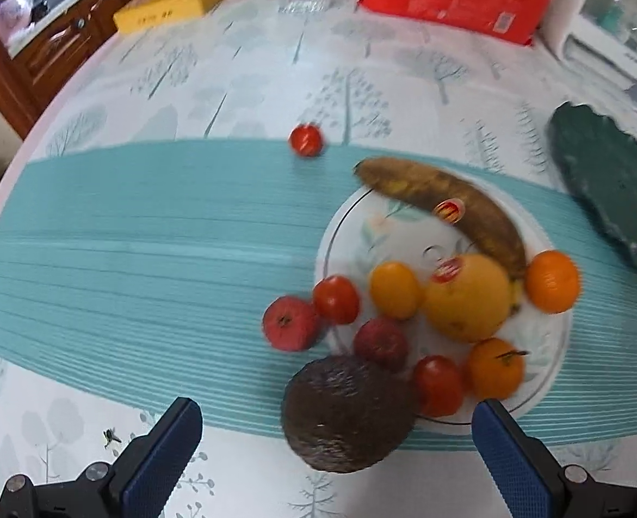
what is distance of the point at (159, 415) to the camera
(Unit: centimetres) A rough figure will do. 18 centimetres
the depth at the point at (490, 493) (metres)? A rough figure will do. 0.16 metres
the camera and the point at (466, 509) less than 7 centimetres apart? no
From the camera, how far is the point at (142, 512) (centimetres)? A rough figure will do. 6 centimetres
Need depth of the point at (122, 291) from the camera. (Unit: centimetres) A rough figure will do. 22 centimetres
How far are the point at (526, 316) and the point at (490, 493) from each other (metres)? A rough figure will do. 0.13 metres
